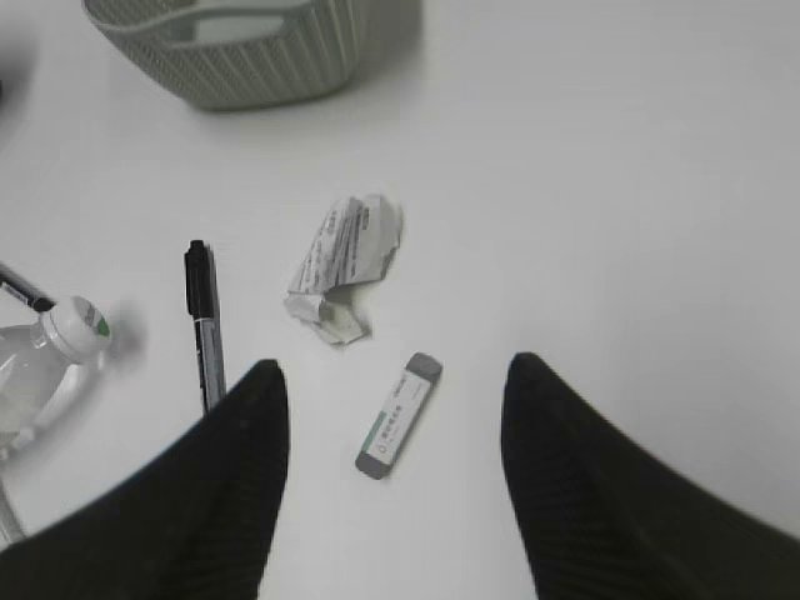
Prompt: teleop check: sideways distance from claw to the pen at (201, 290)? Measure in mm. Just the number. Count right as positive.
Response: -103

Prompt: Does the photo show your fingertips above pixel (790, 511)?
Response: yes

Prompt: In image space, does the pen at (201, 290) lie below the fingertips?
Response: no

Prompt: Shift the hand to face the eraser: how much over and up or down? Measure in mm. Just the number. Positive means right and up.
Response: [-1, -115]

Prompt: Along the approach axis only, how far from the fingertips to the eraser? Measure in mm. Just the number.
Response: 137

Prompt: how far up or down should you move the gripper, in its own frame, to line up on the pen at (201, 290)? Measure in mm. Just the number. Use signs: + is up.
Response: -72

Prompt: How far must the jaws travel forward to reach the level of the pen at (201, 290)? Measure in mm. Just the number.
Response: 205

